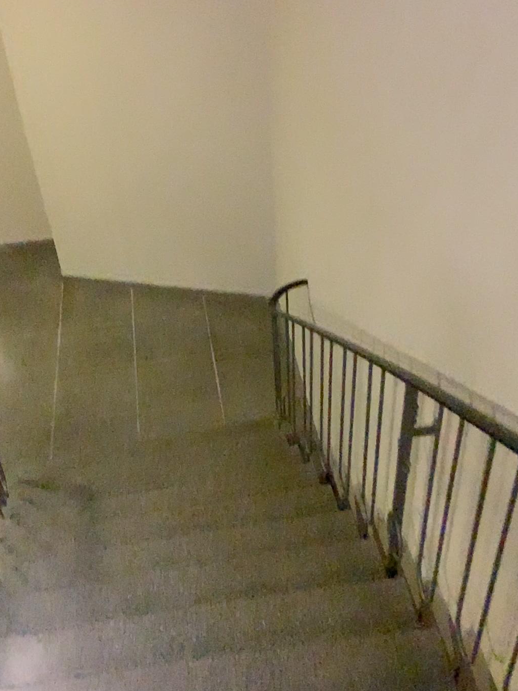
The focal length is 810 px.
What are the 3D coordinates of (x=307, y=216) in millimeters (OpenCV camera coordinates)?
(271, -719, 4584)

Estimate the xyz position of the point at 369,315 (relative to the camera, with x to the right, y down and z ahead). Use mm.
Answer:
(458, -123, 3410)

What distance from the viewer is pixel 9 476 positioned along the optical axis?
454 cm

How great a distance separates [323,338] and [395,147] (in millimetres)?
1198

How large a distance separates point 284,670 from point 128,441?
8.91 ft

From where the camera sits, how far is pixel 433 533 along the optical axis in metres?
2.78

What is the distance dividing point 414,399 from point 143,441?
251 cm

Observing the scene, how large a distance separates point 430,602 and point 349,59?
80.7 inches

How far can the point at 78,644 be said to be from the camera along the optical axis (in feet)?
8.67

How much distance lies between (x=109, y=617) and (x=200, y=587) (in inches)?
13.9

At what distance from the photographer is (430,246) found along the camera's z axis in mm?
2511

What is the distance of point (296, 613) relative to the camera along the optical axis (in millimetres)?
2702

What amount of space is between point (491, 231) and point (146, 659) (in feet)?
5.38

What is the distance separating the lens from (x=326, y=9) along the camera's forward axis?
11.4 ft

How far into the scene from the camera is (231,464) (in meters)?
4.34

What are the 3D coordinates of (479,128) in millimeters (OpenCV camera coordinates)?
(530, -520, 1994)

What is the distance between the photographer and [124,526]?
3.66m

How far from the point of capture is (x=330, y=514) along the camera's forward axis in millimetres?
3613
